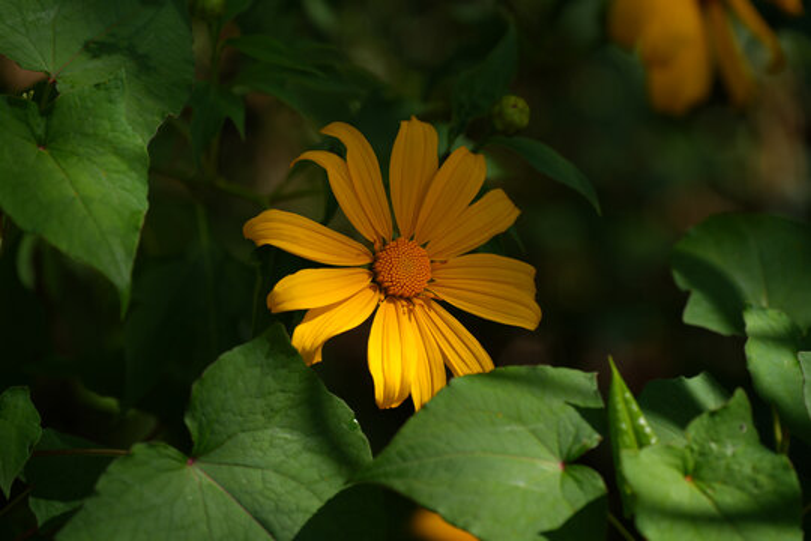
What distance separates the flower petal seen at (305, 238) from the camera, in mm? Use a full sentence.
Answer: The depth of the flower petal seen at (305, 238) is 424 millimeters.
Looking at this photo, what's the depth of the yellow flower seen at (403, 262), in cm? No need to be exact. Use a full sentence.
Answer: From the lens, the yellow flower seen at (403, 262) is about 45 centimeters away.
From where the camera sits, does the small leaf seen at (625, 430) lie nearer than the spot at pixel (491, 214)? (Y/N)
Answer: Y
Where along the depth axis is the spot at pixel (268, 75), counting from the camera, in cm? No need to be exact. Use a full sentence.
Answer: Seen from the camera, the spot at pixel (268, 75) lies at a depth of 48 centimeters.
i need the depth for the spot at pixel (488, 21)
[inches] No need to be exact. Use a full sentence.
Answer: The camera sees the spot at pixel (488, 21) at a depth of 25 inches.
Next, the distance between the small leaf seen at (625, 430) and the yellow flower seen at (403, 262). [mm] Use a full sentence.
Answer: distance from the small leaf seen at (625, 430) to the yellow flower seen at (403, 262) is roughly 110 millimeters
